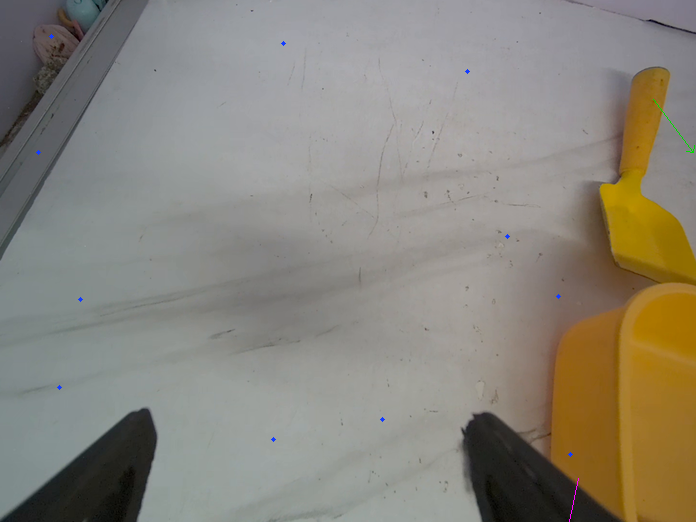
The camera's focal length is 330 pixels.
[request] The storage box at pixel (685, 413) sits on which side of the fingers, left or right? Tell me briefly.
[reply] The storage box at pixel (685, 413)? right.
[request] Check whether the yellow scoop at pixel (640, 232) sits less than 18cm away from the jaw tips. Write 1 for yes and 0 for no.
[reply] 0
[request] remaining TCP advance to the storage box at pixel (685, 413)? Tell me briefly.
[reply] Something like 8.8cm.
